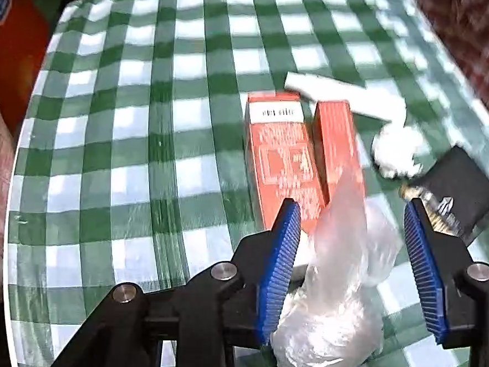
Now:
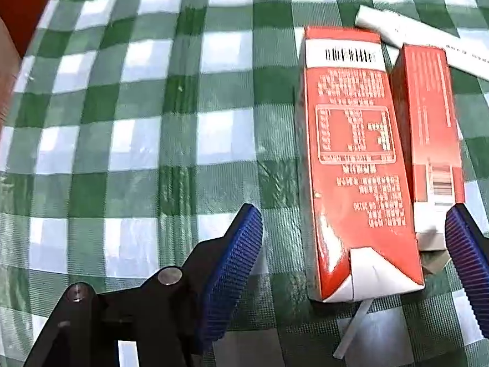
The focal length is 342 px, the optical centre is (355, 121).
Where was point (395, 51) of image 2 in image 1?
[313, 106]
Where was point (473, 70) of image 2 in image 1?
[374, 114]
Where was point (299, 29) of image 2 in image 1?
[243, 95]
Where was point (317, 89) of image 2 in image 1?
[259, 137]
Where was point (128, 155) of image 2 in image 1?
[124, 193]
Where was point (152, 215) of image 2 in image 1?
[148, 235]
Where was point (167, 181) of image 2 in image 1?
[157, 210]
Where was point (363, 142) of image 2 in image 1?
[291, 168]
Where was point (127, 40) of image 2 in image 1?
[113, 107]
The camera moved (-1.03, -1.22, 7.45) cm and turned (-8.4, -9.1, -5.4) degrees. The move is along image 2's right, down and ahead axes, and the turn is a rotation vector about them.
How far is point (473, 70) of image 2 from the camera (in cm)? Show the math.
Same point in image 1: (374, 114)
Lens distortion: too large to triangulate
Depth by eye ≈ 22.6 cm
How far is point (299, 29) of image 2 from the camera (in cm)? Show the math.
Same point in image 1: (243, 95)
Lens distortion: small
Without the rotation = (243, 95) rotated by (8.4, 9.1, 5.4) degrees = (304, 38)
Disparity in y = 38 - 29 = 9 px, too small to triangulate
Depth by eye ≈ 21.6 cm
